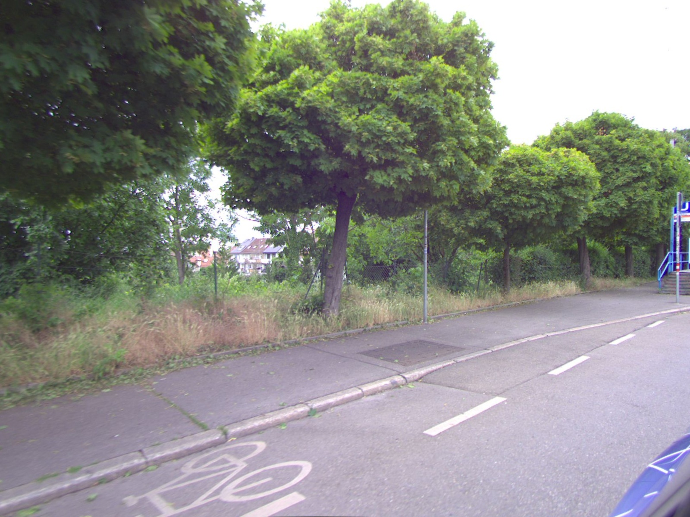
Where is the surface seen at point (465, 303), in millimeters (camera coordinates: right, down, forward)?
(3270, 1174, 11915)

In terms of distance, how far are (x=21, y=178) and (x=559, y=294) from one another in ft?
54.8

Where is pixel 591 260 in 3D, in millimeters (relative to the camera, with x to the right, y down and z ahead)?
(11124, 67, 20127)

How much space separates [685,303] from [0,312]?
17.6 metres

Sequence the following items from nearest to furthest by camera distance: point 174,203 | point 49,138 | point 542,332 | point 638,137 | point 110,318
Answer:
point 49,138 → point 110,318 → point 542,332 → point 638,137 → point 174,203

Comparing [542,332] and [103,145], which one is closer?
[103,145]

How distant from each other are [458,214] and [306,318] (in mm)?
5707

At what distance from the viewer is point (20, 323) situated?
18.5 feet

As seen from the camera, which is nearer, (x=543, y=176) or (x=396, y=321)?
(x=396, y=321)

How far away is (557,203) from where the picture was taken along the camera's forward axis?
11.7 metres

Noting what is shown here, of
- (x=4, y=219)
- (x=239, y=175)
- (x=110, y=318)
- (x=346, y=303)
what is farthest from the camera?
(x=4, y=219)

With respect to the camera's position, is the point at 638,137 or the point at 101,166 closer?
the point at 101,166

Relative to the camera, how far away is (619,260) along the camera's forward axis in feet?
83.4

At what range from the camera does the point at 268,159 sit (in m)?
7.03

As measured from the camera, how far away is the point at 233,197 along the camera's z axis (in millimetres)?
9044

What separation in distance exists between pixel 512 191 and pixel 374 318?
17.7ft

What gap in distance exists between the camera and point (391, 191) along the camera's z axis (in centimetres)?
701

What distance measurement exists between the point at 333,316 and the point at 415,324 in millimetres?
2057

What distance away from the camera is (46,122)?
445 cm

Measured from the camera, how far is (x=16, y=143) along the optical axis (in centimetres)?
396

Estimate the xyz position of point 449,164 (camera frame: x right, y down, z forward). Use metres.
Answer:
(1.65, -1.44, 6.91)

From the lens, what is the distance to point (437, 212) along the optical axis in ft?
42.0

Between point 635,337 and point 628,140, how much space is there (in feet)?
36.9
